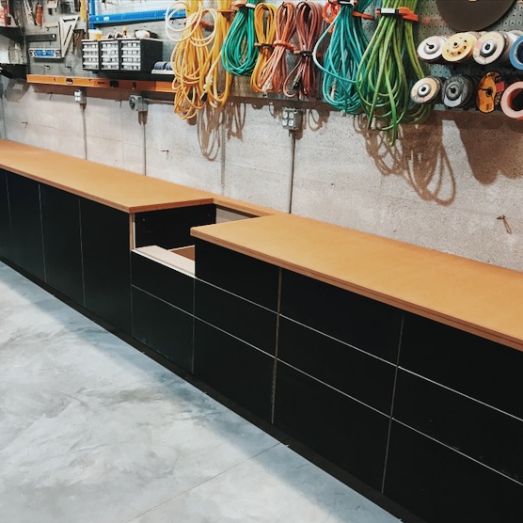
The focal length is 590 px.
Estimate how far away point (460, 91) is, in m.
2.039
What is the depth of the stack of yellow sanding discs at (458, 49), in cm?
198.0
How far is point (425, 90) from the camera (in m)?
2.141
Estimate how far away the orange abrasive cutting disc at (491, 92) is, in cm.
200.0
